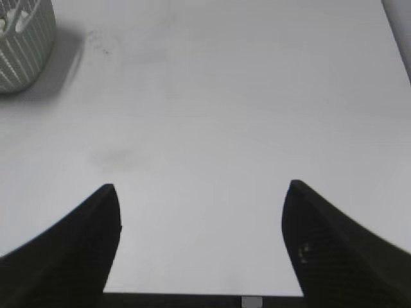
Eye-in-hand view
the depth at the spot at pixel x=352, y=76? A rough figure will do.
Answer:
43 cm
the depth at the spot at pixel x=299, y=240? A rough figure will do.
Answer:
11 cm
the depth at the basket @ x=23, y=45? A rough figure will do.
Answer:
37 cm
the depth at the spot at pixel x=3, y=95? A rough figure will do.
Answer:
43 cm
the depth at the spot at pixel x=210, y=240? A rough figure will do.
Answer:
32 cm
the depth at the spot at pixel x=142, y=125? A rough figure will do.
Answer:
39 cm
